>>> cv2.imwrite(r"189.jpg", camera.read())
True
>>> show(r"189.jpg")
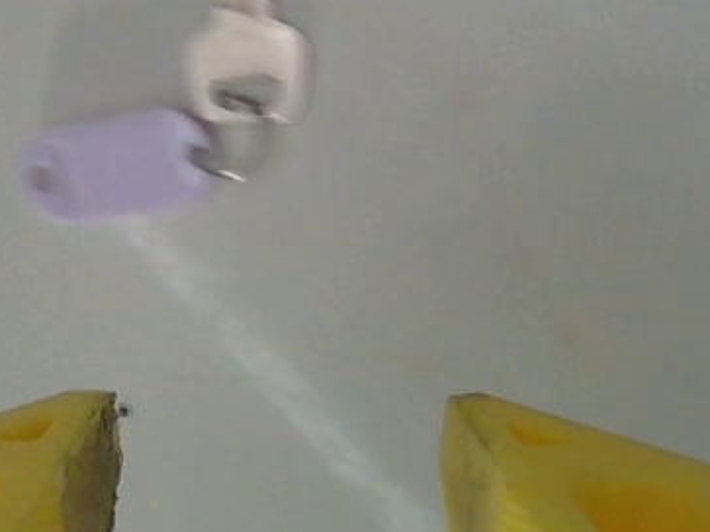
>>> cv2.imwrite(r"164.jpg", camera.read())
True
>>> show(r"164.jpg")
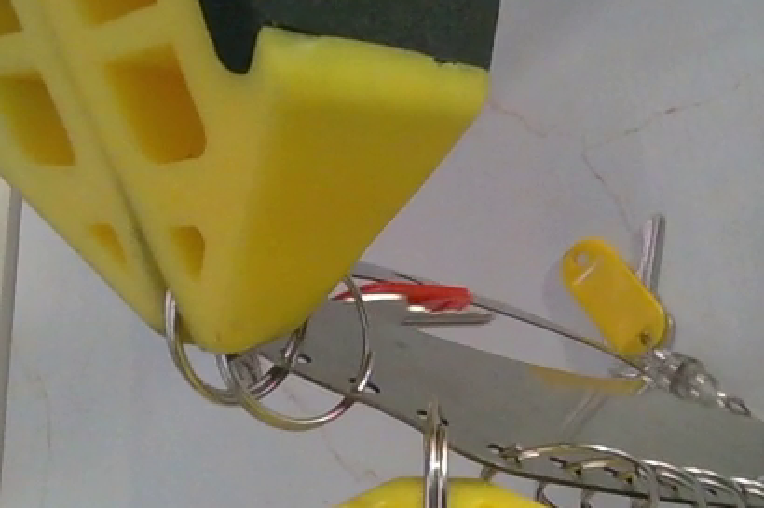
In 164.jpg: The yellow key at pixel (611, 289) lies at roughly 10 inches from the camera.
